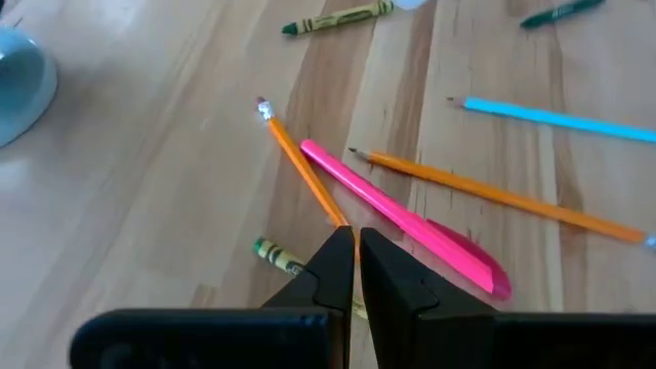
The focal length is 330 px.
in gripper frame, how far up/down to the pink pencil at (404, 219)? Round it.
Down by 1 inch
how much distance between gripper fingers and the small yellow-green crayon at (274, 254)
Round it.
3 inches
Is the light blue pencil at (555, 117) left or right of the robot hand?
Right
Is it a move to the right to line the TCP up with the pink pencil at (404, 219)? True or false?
True
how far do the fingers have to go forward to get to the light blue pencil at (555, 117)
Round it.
5 inches
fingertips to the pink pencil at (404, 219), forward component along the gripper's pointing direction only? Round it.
3 inches
